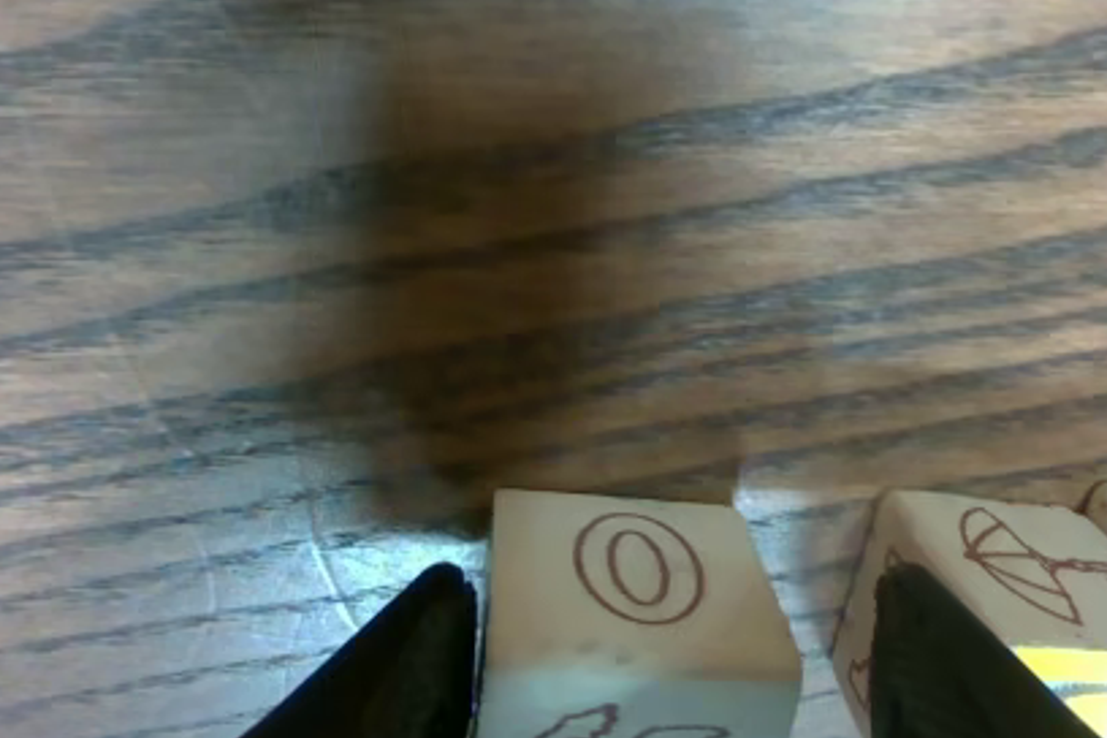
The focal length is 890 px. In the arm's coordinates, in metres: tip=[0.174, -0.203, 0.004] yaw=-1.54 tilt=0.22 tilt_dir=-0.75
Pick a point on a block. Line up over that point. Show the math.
Block: pixel (644, 671)
Where the gripper would land: (653, 614)
Offset right in the image ≈ -0.003 m
Offset up in the image ≈ 0.005 m, after correcting for the viewing angle (in raw pixels, the point is below the landing spot)
Image right, in the arm's axes = (cos(yaw), sin(yaw)) = (cos(-1.54), sin(-1.54)) = (0.031, -1.000)
Image up, in the arm's axes = (-sin(yaw), cos(yaw)) = (1.000, 0.031)
Move = offset right × image right + offset up × image up = -0.003 × (0.031, -1.000) + 0.005 × (1.000, 0.031) = (0.005, 0.003) m
Target = tip + move = (0.174, -0.203) + (0.005, 0.003) = (0.179, -0.200) m
Length of the move = √(0.005² + 0.003²) = 0.006 m
Lined up before the move (within 0.02 m)? 0.006 < 0.02, so yes
